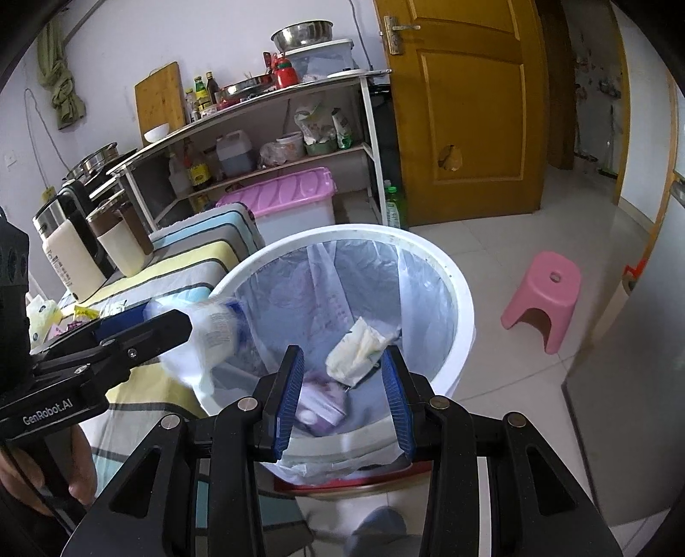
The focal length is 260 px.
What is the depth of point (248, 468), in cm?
5.4
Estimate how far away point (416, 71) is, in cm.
73.0
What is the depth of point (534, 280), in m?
0.604
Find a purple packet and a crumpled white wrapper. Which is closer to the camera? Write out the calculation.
Purple packet: pixel (321, 403), depth ≈ 24.5 cm
Crumpled white wrapper: pixel (360, 349), depth ≈ 28.5 cm
Depths: 24.5 < 28.5
Closer to the camera: purple packet
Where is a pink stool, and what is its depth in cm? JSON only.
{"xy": [544, 296], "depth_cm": 56.1}
